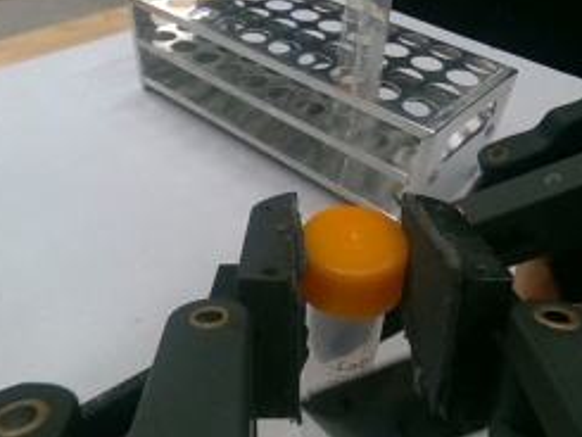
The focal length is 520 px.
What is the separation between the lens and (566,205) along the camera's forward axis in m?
0.123

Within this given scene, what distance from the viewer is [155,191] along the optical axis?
316mm

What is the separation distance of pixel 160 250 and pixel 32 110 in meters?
0.176

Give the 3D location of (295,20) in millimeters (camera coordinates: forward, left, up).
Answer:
(335, -3, 128)

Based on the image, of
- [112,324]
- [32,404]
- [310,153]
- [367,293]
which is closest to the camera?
[32,404]

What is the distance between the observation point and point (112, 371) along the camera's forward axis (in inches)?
8.82

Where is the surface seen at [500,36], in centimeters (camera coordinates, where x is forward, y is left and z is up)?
(108.6, -44.1, 38.3)

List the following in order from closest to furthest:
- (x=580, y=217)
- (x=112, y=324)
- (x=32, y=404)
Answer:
(x=32, y=404) < (x=580, y=217) < (x=112, y=324)

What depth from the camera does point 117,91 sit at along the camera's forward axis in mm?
401

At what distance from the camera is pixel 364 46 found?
0.932 feet

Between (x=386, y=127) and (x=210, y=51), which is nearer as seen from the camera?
(x=386, y=127)

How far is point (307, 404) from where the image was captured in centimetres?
10.8

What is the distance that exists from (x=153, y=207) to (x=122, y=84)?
15.3 cm

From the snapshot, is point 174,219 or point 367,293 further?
point 174,219

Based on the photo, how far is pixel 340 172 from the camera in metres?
0.305

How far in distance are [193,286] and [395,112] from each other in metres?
0.134

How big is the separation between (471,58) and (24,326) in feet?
0.920

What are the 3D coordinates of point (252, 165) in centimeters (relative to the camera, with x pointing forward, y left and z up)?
(34.1, 2.5, 3.5)

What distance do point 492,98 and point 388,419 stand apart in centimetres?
23.6

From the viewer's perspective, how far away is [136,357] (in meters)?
0.230

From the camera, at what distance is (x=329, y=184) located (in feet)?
1.023

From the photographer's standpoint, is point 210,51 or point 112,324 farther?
point 210,51

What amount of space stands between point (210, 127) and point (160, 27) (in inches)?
3.08
